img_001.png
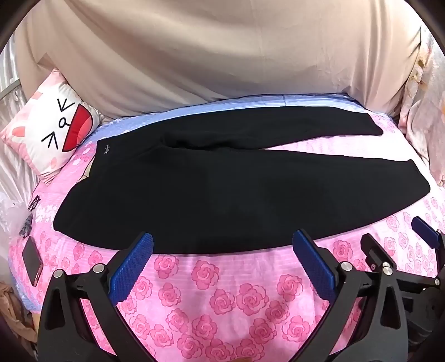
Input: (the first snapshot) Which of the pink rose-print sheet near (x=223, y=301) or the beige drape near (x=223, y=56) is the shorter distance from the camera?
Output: the pink rose-print sheet
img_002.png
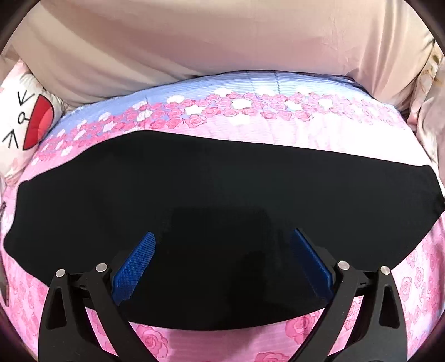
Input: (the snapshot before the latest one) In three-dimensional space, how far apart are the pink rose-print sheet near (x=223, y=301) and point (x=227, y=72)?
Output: approximately 48 cm
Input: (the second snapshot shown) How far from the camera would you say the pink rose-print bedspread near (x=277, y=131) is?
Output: approximately 24 cm
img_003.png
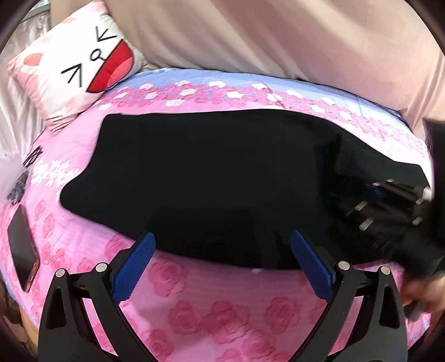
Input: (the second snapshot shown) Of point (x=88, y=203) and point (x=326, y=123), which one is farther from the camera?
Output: point (x=326, y=123)
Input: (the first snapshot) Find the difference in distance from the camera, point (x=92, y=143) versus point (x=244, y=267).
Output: approximately 29 cm
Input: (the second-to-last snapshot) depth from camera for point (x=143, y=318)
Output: approximately 10 cm
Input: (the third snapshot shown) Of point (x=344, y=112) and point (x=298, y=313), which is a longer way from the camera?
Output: point (x=344, y=112)
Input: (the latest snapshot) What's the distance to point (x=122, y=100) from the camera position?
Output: approximately 33 cm
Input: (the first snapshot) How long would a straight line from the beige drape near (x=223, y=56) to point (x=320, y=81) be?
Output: approximately 30 cm
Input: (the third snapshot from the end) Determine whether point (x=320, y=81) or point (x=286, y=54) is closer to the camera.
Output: point (x=286, y=54)
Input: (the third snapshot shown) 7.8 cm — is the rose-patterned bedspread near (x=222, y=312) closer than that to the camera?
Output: nope
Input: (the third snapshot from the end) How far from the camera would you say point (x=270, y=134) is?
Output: approximately 34 cm
